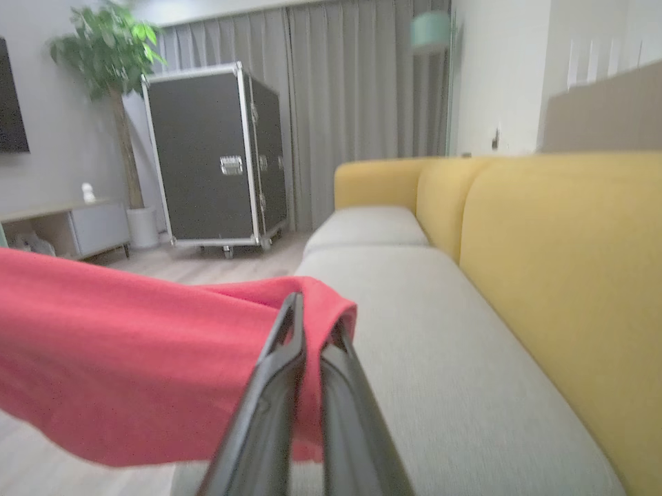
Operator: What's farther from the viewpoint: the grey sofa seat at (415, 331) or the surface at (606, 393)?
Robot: the grey sofa seat at (415, 331)
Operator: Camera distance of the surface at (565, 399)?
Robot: 21.3 inches
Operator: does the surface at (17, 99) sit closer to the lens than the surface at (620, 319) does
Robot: nope
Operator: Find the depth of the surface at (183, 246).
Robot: 118.8 inches
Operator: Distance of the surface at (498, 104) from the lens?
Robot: 73.0 inches
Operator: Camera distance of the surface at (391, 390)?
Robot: 19.1 inches
